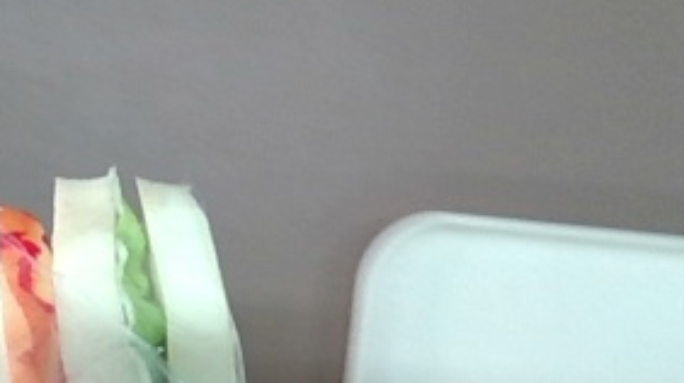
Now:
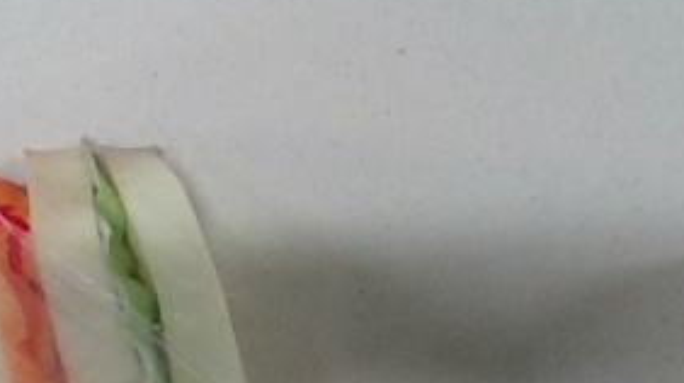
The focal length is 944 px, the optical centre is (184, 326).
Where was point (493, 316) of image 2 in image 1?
out of view
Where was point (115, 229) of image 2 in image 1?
moved
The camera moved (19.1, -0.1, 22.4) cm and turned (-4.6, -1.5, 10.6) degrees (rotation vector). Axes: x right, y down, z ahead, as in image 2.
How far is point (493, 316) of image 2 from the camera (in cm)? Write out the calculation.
Same point in image 1: out of view, so can't triangulate
Depth ≈ 18.8 cm
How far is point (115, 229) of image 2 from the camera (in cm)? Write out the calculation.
Same point in image 1: it moved, so can't triangulate
Depth ≈ 16.5 cm
